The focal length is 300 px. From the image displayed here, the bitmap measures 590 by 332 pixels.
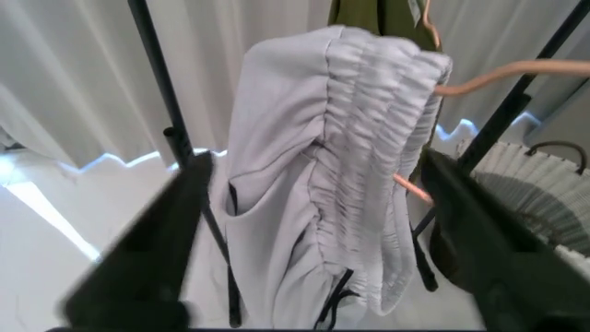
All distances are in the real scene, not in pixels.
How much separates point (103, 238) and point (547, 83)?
2124mm

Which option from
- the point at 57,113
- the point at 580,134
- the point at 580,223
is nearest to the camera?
the point at 580,223

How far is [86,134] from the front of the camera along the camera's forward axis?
128.4 centimetres

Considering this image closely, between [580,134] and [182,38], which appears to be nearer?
[182,38]

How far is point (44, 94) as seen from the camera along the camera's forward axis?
42.97 inches

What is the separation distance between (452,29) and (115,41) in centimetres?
122.0

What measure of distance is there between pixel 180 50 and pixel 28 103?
60.4 cm

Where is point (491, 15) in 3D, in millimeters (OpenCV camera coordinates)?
(753, -580, 1112)

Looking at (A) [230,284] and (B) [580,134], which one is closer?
(A) [230,284]

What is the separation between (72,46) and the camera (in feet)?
3.16

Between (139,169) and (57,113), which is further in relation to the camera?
(139,169)

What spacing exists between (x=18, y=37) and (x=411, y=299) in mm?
1594

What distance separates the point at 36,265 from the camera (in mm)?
1116

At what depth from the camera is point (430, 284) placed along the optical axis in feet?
3.65

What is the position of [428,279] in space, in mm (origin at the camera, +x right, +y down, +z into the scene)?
(512, 422, 1120)

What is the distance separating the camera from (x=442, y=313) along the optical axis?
107.6 cm

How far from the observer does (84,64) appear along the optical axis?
1016 millimetres

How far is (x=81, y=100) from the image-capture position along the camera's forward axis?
1.12 meters

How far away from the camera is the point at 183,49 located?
3.437 ft

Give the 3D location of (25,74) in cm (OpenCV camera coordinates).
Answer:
(-92.1, -32.5, 101.4)

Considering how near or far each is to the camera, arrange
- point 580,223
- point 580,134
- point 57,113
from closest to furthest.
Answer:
1. point 580,223
2. point 57,113
3. point 580,134

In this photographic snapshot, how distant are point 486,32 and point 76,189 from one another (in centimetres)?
185.1

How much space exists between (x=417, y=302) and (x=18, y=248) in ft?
5.05
